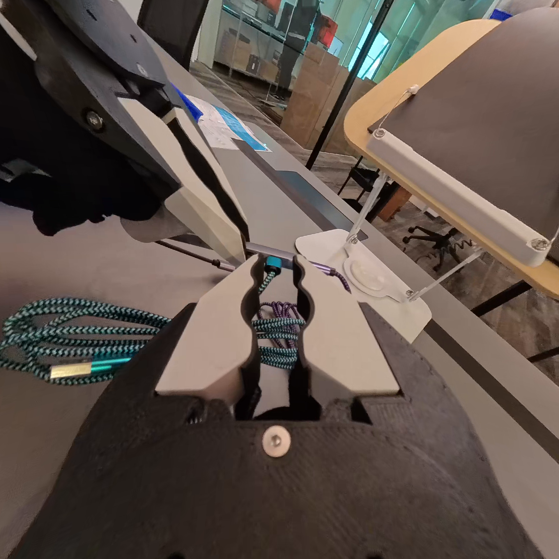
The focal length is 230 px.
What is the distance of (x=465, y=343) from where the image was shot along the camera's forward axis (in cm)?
38.2

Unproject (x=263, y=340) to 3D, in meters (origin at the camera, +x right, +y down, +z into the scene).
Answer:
(-0.016, 0.063, 0.240)

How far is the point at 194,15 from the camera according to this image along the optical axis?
1083mm

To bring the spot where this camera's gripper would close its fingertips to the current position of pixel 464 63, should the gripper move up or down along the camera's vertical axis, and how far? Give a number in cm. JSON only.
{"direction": "up", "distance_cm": 25.2}

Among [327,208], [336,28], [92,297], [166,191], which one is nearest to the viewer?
[166,191]

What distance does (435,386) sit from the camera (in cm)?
6.4

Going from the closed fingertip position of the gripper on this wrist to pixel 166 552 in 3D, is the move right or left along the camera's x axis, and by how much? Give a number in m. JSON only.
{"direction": "left", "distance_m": 0.018}

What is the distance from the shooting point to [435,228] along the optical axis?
3255 mm

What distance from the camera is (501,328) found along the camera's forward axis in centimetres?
203.3

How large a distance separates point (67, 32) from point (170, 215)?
7.4 centimetres

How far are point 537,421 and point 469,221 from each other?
317mm

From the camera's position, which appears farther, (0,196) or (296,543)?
(0,196)

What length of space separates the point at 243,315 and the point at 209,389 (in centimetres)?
3.0

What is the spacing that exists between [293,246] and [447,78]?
0.283 meters

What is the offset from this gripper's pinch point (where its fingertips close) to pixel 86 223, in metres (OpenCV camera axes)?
(-0.207, -0.045, 0.097)

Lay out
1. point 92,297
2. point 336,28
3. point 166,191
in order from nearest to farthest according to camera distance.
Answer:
1. point 166,191
2. point 92,297
3. point 336,28

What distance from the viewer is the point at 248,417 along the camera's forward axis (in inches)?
7.40

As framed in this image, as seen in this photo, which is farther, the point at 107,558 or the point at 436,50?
the point at 436,50

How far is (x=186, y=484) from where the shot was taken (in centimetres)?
4.3

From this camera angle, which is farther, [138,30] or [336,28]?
[336,28]

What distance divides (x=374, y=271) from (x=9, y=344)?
409 mm

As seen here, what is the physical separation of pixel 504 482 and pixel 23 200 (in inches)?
18.55

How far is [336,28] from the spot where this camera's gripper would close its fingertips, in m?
6.473

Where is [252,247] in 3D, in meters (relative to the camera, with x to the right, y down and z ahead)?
(-0.019, -0.022, 0.164)

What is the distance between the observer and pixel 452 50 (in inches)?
11.83

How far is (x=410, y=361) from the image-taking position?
71mm

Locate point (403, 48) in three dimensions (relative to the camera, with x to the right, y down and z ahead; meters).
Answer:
(2.046, -3.793, 3.856)
